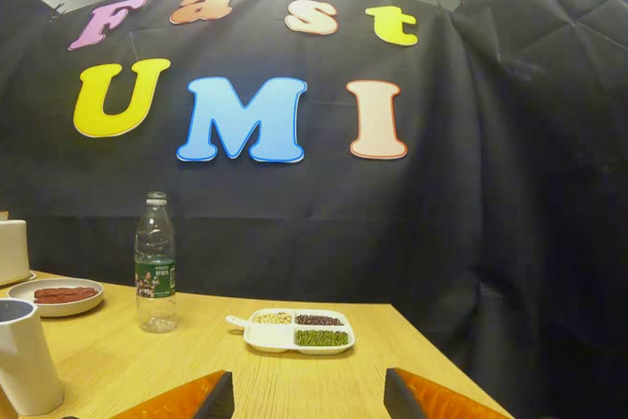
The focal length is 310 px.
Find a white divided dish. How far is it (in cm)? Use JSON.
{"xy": [271, 337], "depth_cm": 40.7}
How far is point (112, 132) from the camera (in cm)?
71.4
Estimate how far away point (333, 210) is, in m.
0.798
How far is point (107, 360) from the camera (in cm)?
29.3
